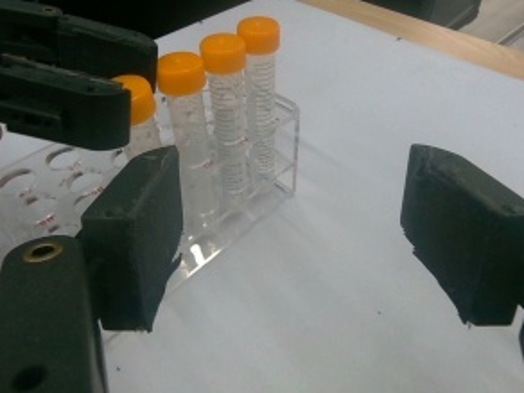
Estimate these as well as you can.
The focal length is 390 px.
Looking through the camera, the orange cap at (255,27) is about 18.5 centimeters away.
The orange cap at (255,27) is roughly 1.9 centimeters across.
